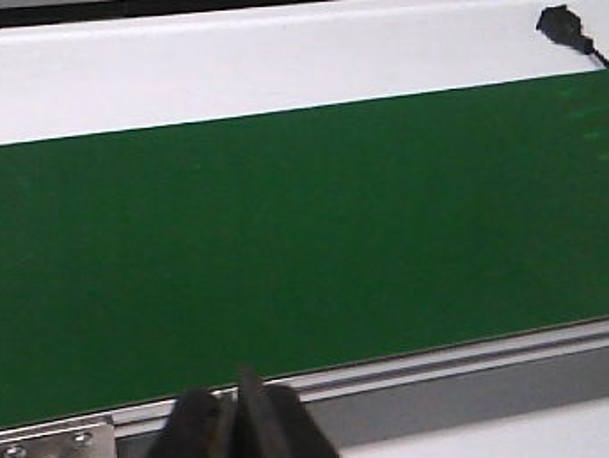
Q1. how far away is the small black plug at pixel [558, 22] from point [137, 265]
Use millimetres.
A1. Roughly 375mm

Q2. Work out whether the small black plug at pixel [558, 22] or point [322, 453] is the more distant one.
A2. The small black plug at pixel [558, 22]

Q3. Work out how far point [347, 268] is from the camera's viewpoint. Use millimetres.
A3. Roughly 375mm

